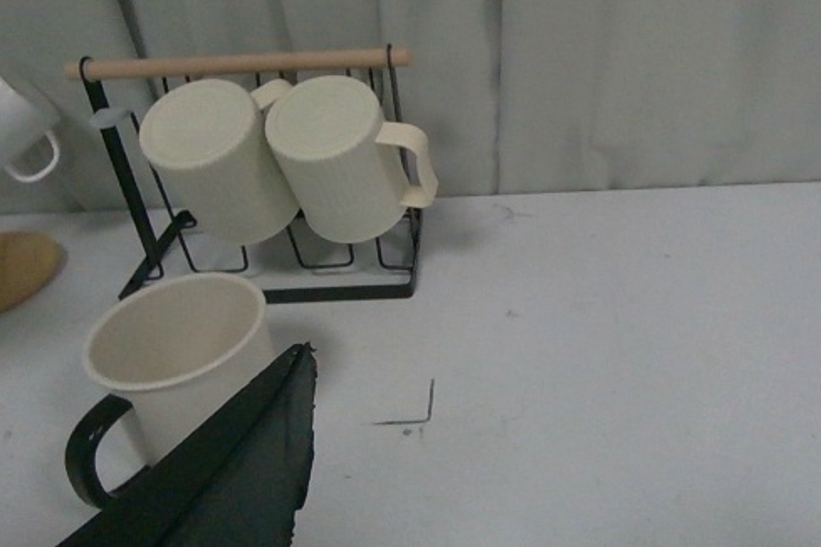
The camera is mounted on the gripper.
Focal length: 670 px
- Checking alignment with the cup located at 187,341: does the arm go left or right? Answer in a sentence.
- From the hand's current position, the cup located at 187,341 is to the left.
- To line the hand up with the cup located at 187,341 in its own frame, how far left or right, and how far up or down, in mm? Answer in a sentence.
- Aligning the claw with the cup located at 187,341 in the end effector's frame takes 206 millimeters left and 213 millimeters down.
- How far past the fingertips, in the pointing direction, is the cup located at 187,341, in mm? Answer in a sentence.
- The remaining forward travel before the fingers are even with the cup located at 187,341 is 235 millimeters.
